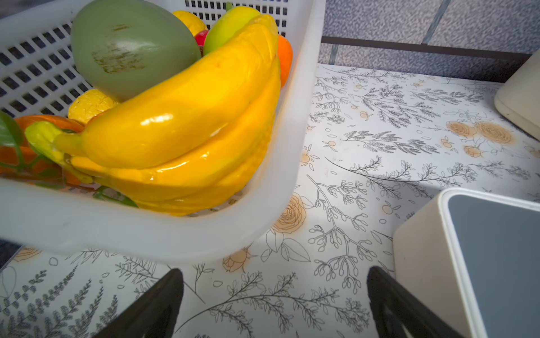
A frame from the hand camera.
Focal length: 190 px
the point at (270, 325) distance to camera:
129 mm.
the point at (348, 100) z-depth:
281 mm.
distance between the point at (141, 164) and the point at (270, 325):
125 mm.
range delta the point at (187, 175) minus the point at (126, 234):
46 mm.
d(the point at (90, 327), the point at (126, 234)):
128 mm.
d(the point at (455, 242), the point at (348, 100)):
218 mm.
